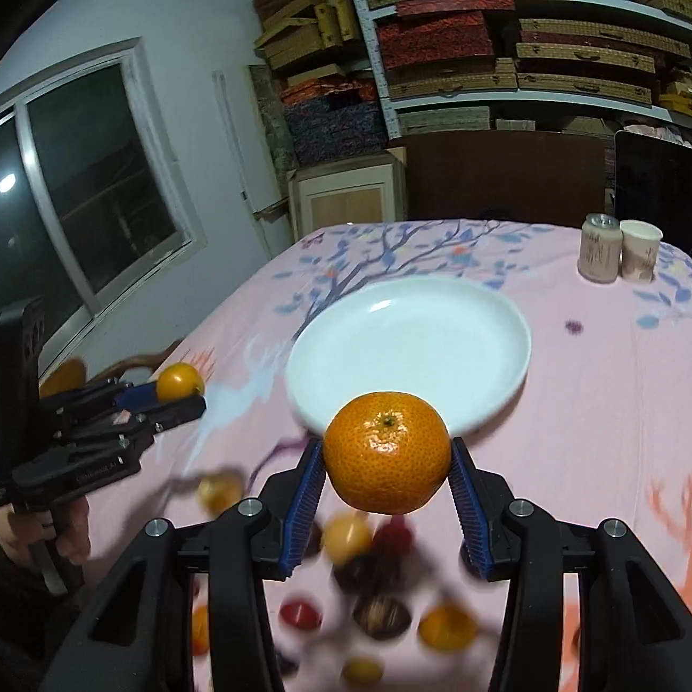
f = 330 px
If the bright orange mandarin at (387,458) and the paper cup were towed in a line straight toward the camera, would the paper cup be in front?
no

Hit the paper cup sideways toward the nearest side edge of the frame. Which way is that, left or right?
right

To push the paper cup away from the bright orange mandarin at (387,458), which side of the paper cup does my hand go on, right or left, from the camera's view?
left

